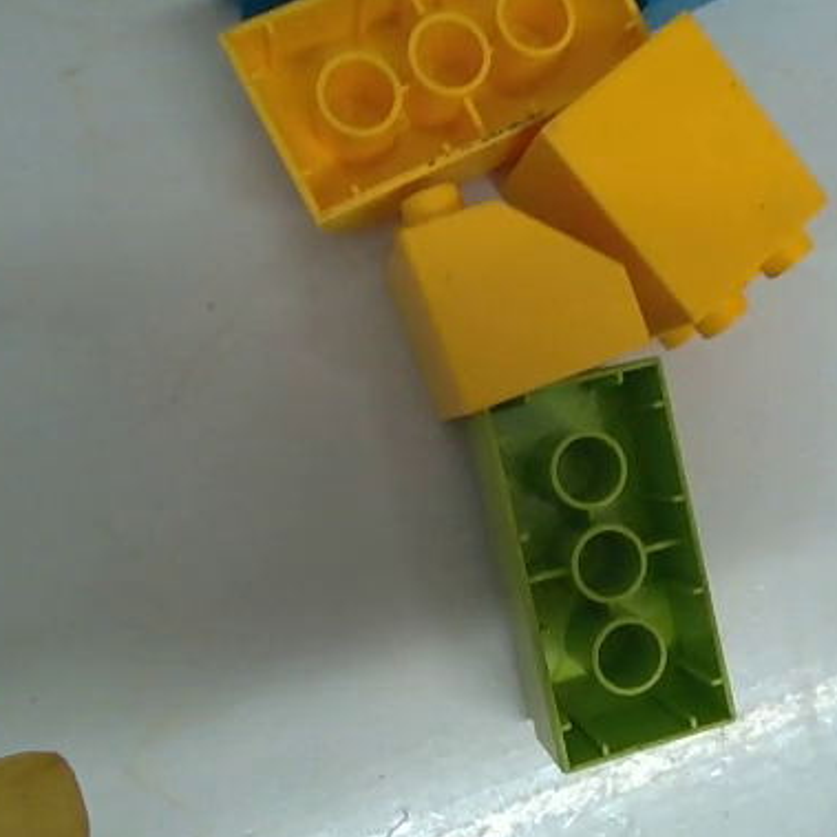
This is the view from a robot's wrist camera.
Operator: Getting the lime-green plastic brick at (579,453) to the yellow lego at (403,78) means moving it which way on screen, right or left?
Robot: left
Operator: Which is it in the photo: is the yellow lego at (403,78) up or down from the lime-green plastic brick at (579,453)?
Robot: up
